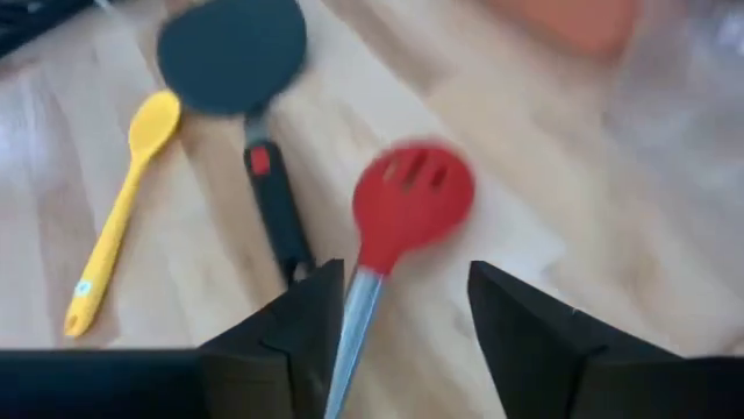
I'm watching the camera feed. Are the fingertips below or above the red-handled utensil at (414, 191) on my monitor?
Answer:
In the camera image, the fingertips are below the red-handled utensil at (414, 191).
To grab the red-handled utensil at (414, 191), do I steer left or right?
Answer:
The red-handled utensil at (414, 191)? right.
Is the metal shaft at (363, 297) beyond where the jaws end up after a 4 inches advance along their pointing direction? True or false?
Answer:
False.
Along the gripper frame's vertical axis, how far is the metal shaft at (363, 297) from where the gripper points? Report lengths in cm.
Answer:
You'd move 5.2 centimetres down.
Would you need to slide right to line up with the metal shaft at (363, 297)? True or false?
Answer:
False.
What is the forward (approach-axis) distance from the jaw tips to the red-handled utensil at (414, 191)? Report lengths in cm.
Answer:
About 10.5 centimetres along the axis.
